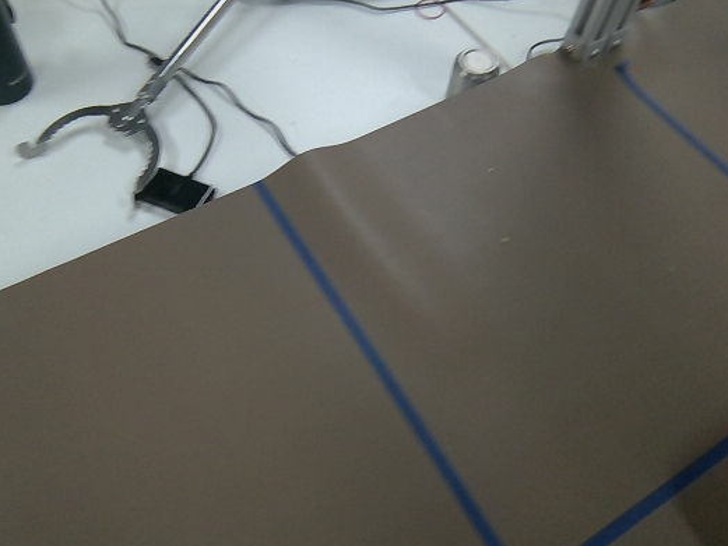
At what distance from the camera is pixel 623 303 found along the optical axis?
55.6cm

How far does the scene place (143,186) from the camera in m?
0.700

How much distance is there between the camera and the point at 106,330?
508 millimetres

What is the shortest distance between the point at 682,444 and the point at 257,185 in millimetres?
409

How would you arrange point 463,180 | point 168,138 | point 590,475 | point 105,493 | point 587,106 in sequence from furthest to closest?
point 168,138 → point 587,106 → point 463,180 → point 590,475 → point 105,493

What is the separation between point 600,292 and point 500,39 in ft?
1.531

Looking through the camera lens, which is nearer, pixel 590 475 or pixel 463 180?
pixel 590 475

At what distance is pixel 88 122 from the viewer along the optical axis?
2.493 ft

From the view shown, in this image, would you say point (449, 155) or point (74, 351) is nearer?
point (74, 351)

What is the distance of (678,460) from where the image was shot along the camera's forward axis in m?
0.485

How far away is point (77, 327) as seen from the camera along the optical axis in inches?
19.95

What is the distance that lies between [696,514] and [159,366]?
0.406 meters

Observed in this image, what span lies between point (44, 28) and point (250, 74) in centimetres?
29.0

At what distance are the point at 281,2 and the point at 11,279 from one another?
525 millimetres

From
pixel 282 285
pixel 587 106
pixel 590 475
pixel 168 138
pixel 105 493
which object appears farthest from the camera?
pixel 168 138

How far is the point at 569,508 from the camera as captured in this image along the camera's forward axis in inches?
18.11

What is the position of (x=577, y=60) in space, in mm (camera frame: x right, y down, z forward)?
(229, -228, 713)

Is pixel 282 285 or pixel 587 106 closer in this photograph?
pixel 282 285

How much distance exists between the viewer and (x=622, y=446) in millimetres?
488

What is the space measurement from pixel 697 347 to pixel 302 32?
61.9 cm

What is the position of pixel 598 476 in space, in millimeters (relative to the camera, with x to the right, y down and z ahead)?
(170, 148, 474)

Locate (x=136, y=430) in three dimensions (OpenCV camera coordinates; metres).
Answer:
(-0.167, 0.116, 0.466)

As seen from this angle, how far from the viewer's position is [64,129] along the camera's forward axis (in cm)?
75.1
